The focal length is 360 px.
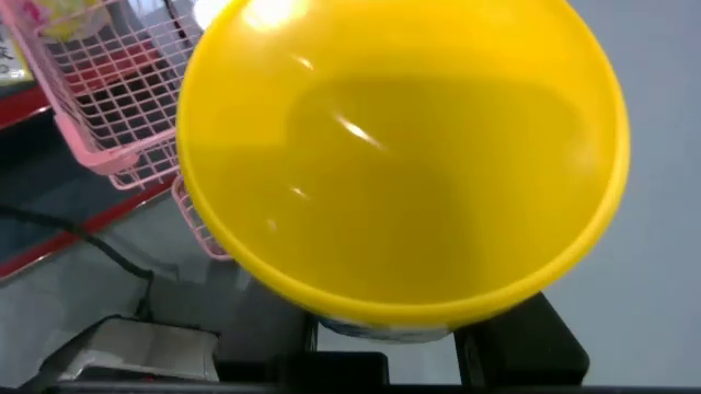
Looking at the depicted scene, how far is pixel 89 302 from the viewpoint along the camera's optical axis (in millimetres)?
968

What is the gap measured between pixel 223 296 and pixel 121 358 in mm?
310

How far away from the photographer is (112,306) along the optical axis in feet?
3.200

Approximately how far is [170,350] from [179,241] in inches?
13.54

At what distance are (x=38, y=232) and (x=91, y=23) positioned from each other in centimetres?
59.1

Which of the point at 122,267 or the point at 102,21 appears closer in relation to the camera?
the point at 102,21

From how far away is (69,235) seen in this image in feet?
3.104

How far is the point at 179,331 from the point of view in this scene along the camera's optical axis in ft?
2.616

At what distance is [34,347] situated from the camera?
92.9 centimetres

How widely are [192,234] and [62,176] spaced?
1.180 feet

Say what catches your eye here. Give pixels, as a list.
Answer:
- yellow lid (400, 153)

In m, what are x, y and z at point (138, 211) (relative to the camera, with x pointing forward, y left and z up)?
(1.029, 0.617, -0.030)

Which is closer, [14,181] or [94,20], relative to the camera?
[94,20]

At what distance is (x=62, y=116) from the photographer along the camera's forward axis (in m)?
0.391

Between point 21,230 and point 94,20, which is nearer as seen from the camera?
point 94,20

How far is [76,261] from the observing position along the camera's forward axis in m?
0.982

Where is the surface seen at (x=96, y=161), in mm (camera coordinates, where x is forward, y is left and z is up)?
(379, 273, 43)

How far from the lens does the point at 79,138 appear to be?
1.274 feet
